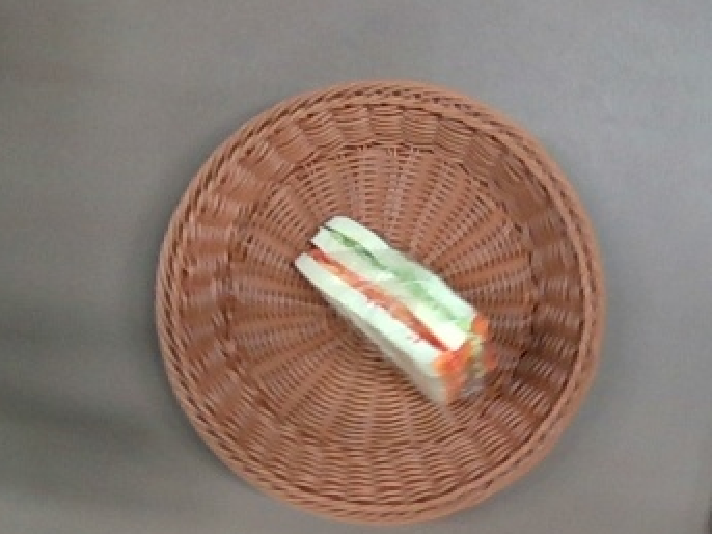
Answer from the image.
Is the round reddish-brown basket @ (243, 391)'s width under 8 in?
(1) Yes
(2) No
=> 2
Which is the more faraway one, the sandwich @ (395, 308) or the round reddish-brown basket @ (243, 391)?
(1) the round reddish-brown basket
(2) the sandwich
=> 1
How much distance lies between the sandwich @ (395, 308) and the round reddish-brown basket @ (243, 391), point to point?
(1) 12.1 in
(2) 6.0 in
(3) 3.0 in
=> 2
